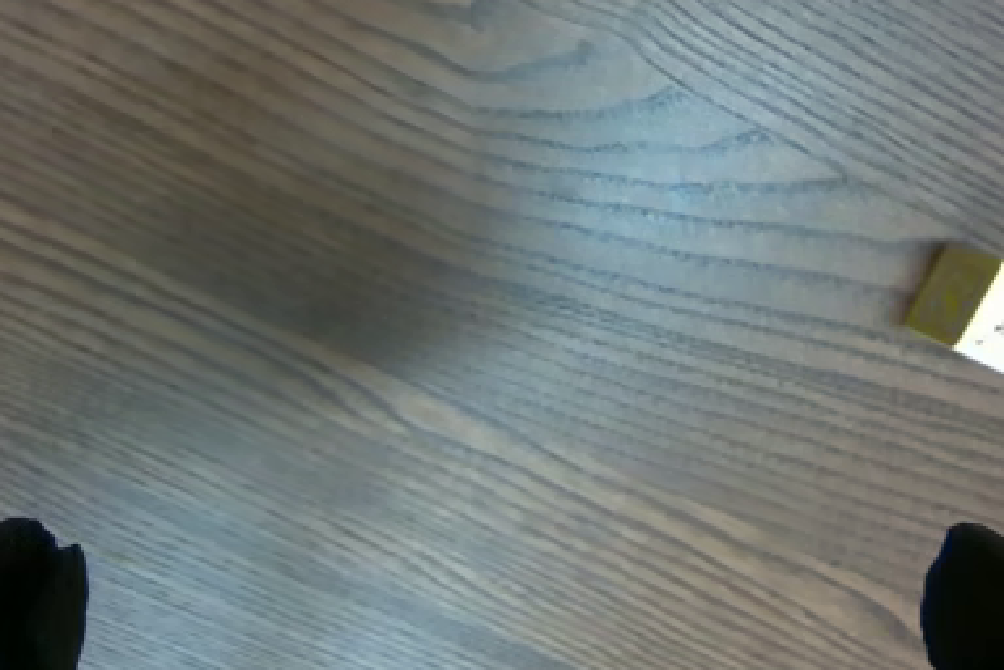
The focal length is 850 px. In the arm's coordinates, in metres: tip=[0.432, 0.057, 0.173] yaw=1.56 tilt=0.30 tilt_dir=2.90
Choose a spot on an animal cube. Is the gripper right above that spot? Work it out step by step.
Animal cube: pixel (989, 310)
Going straight down, the gripper lands at: (431, 284)
Error right in the picture ≈ 0.165 m
Error up in the picture ≈ -0.002 m
Picture right, in the arm's axes = (cos(yaw), sin(yaw)) = (cos(1.56), sin(1.56)) = (0.011, 1.000)
Picture up, in the arm's axes = (-sin(yaw), cos(yaw)) = (-1.000, 0.011)
Move = error right * picture right + error up * picture up = 0.165 * (0.011, 1.000) + (-0.002) * (-1.000, 0.011) = (0.004, 0.165) m
Goal = tip + move = (0.432, 0.057) + (0.004, 0.165) = (0.436, 0.222) m
Length of the move = sqrt(0.004^2 + 0.165^2) = 0.165 m
Lined up (within 0.02 m)? 0.165 >= 0.02, so no
